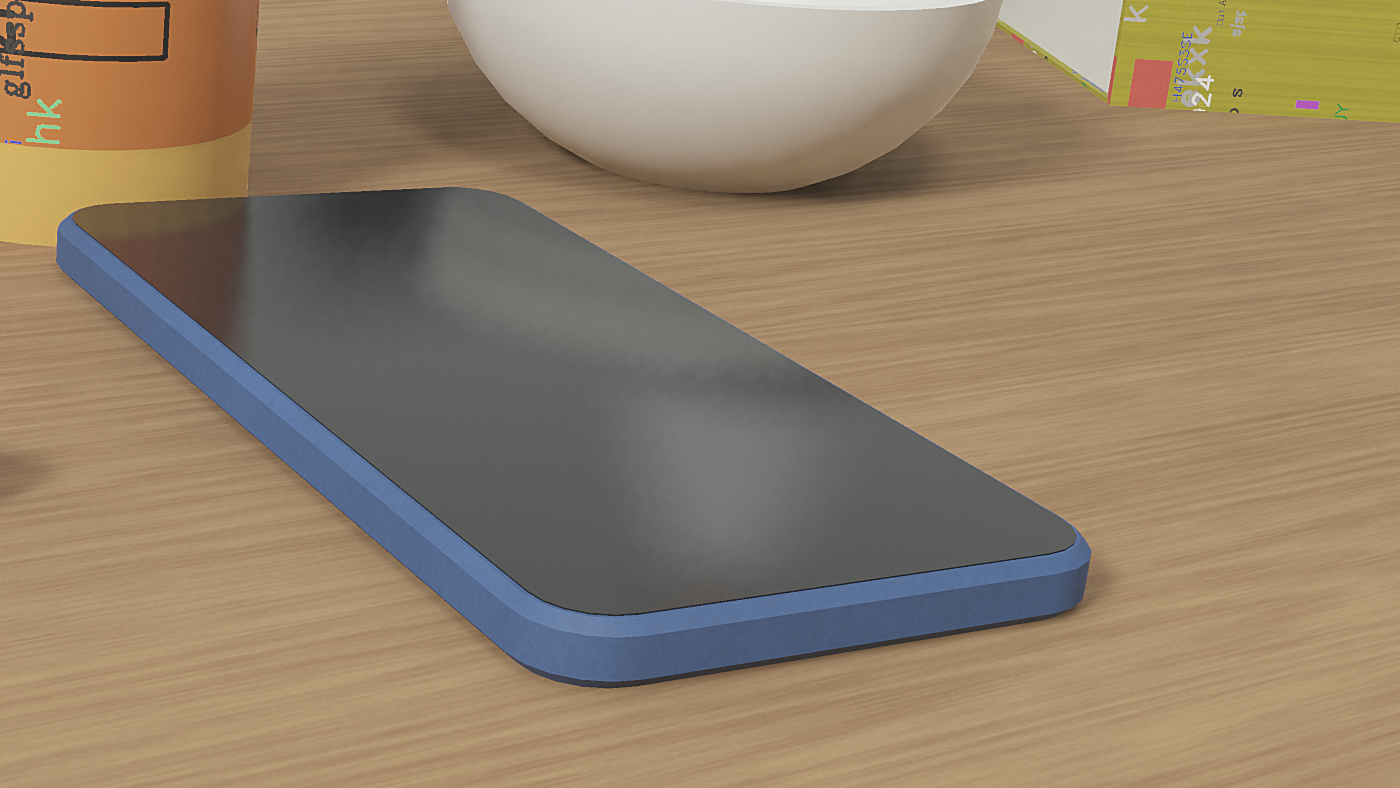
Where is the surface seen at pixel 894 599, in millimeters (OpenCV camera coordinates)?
(21, 22, 303)

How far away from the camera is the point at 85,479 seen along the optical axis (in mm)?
327

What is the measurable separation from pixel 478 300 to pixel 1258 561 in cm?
11.2

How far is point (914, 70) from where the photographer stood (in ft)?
1.519

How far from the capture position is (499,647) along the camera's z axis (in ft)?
0.963

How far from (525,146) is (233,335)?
15.0 cm

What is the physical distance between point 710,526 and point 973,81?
0.301 meters

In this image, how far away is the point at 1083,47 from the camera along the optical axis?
1.998 ft

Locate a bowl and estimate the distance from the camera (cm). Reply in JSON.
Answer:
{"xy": [727, 80], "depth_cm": 45.1}

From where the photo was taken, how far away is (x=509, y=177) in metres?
0.478

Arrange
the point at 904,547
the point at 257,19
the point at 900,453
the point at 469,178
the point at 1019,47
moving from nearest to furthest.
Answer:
the point at 904,547
the point at 900,453
the point at 257,19
the point at 469,178
the point at 1019,47

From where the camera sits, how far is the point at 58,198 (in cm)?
40.9

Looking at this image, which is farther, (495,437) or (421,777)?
(495,437)

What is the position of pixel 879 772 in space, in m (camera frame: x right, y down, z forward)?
(0.018, 0.038, 0.277)

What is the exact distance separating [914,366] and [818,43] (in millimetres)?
71

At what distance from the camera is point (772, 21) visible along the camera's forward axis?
44.6 centimetres

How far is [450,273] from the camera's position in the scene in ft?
1.288

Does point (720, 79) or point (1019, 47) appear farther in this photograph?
point (1019, 47)
